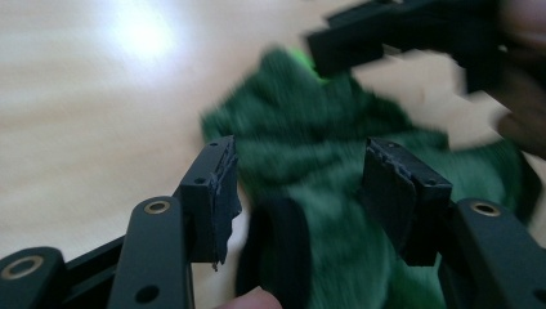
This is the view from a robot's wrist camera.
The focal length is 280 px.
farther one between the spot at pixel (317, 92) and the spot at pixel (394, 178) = The spot at pixel (317, 92)
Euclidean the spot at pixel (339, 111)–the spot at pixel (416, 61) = 15 cm
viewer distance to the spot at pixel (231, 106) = 17 cm
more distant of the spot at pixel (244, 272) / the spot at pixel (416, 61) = The spot at pixel (416, 61)
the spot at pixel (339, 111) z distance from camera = 18 cm
